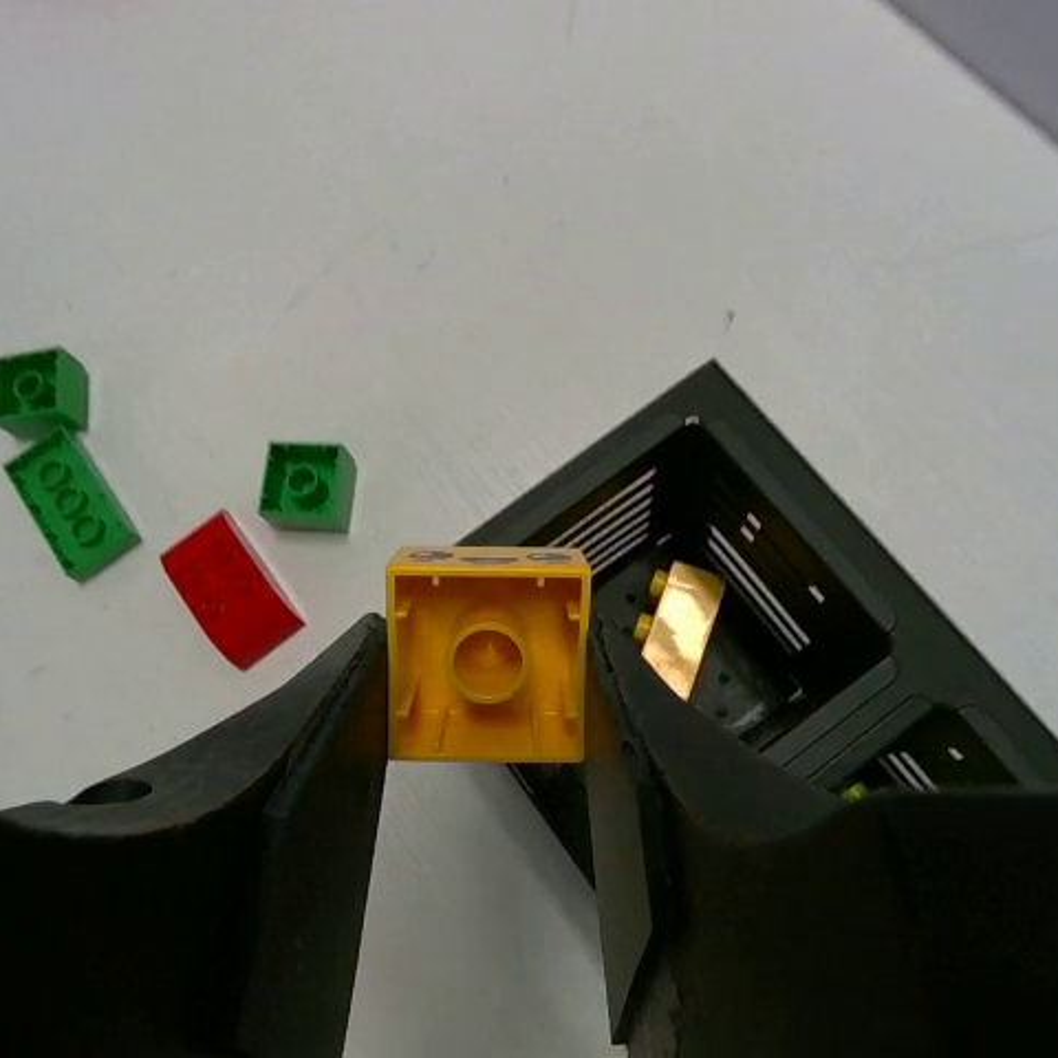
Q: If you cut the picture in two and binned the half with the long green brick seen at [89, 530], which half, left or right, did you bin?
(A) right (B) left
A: B
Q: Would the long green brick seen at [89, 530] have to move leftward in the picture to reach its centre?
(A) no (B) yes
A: A
